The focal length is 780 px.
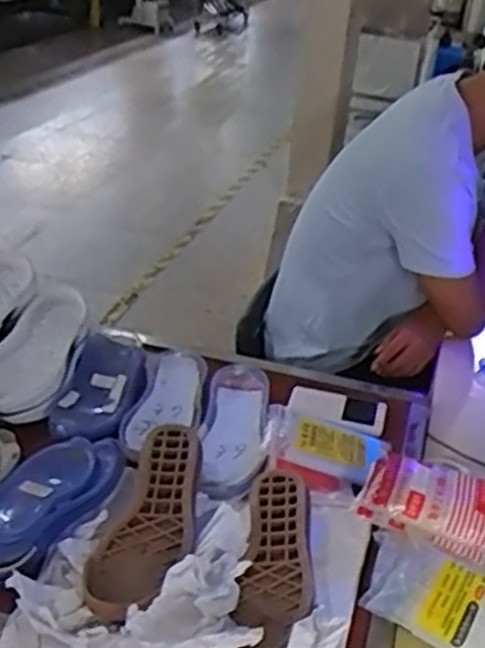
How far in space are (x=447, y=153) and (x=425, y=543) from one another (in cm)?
61.2

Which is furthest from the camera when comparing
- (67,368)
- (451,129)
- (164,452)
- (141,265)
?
(141,265)

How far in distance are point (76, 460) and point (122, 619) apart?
0.826ft

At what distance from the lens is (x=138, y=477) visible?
901mm

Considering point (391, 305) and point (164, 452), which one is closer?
point (164, 452)

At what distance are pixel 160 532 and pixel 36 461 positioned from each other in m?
0.175

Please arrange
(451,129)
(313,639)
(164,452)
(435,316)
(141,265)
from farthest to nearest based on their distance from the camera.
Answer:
(141,265) → (435,316) → (451,129) → (164,452) → (313,639)

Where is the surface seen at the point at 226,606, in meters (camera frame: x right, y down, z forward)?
(-0.016, 0.269, 0.723)

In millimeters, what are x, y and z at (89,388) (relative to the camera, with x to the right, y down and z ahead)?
(-202, 87, 1047)

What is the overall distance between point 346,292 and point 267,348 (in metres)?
0.193

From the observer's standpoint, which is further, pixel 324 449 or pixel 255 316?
pixel 255 316

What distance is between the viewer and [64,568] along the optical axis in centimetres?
78.7

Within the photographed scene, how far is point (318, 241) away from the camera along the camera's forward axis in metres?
1.330

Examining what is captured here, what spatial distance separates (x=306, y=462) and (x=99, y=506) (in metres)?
0.256

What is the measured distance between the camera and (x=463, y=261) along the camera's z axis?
1.251 metres

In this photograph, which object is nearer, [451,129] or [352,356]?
[451,129]

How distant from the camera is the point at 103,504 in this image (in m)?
0.861

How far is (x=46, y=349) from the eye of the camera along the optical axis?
41.84 inches

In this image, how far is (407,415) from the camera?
1103 mm

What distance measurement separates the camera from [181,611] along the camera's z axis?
717 mm

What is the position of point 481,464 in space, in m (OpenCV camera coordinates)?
(0.333, 0.194, 1.056)

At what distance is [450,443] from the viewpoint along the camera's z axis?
1092 millimetres

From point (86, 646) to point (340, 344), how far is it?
815 mm
